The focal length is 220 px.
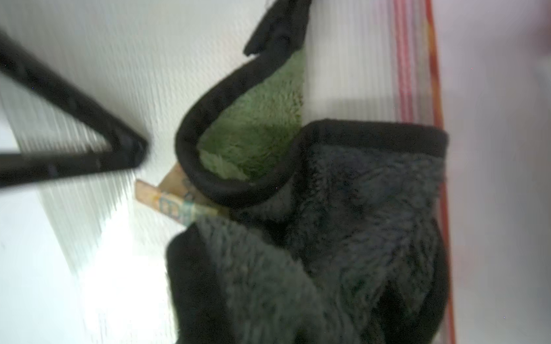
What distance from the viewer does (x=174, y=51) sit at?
10.0 centimetres

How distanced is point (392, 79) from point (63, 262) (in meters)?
0.183

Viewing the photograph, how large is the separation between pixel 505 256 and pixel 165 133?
15.9 centimetres

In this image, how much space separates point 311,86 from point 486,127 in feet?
0.246

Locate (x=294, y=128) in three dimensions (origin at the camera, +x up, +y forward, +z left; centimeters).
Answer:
(1.7, 9.3, -0.8)

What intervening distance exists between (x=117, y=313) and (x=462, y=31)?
20.2 cm

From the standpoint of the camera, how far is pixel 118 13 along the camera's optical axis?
0.331ft

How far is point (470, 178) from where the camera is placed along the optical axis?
100 mm

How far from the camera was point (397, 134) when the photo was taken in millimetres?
83

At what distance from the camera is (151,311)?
4.28 inches

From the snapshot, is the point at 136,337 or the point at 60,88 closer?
the point at 60,88

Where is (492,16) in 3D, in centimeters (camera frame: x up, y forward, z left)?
(6.0, 9.6, -8.9)

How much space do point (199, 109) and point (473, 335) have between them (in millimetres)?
148

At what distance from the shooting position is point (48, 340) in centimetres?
11.4

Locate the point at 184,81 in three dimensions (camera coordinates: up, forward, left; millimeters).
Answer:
(39, 100, 43)

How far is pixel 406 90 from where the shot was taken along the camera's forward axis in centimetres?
9.8

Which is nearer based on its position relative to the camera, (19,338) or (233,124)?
(233,124)

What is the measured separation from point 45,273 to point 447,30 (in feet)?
0.734

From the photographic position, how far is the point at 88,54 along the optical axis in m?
0.103

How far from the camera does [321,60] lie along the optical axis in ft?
0.318
